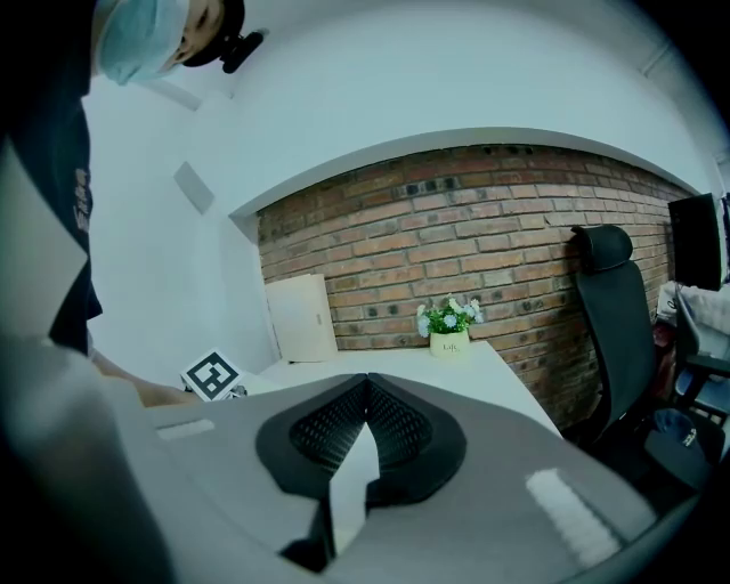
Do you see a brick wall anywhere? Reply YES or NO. YES.
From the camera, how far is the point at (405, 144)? It's 42.1 cm away.
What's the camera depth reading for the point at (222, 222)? Estimated at 57.8 cm.
